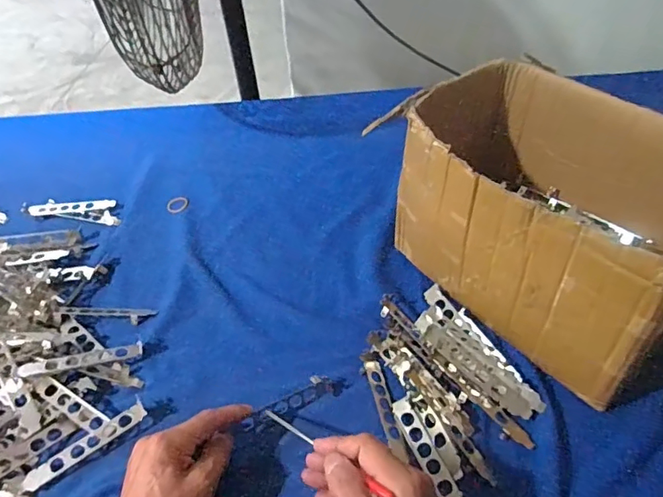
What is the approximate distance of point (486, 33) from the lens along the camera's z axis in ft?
3.83

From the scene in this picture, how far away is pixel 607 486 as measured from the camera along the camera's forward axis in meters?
0.43

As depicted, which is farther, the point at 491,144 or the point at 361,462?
the point at 491,144

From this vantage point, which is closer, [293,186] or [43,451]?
[43,451]

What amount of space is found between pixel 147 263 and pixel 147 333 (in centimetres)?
11.5

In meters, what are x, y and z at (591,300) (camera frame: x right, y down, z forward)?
(0.212, 0.042, 0.414)

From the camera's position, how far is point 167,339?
57.7cm

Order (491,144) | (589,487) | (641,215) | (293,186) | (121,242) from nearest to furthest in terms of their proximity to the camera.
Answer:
(589,487)
(641,215)
(491,144)
(121,242)
(293,186)

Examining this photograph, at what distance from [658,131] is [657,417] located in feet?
0.92

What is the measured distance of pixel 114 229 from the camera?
2.363 ft

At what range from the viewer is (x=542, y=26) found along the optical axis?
1.14 m

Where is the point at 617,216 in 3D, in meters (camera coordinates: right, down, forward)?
(0.319, -0.036, 0.568)

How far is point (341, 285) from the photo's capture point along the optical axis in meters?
0.61

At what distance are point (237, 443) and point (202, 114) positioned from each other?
0.66 metres

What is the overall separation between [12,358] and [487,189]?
50.0 cm

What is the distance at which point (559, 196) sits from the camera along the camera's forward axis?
614 mm

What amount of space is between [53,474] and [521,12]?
47.16 inches

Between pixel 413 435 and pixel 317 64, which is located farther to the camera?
pixel 317 64

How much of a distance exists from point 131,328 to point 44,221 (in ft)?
0.89

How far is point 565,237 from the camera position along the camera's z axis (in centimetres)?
40.1

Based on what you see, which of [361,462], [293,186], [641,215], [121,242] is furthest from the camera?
[293,186]

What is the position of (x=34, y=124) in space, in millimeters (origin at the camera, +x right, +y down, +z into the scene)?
(-563, -235, 960)

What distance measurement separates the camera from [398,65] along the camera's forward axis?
1.19 meters
